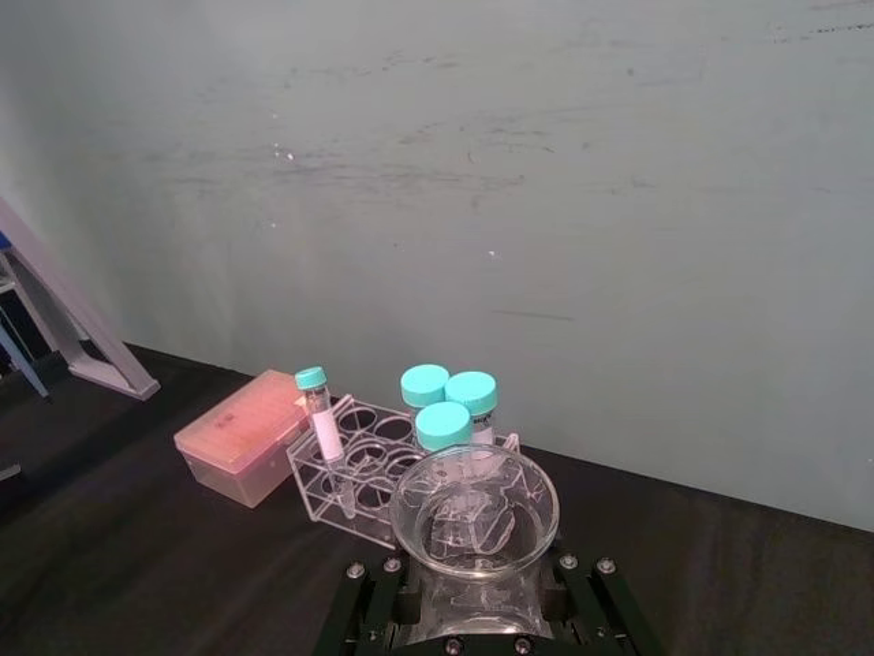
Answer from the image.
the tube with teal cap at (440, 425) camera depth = 321 mm
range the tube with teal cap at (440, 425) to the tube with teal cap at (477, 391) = 37 mm
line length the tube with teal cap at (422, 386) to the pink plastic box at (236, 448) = 184 mm
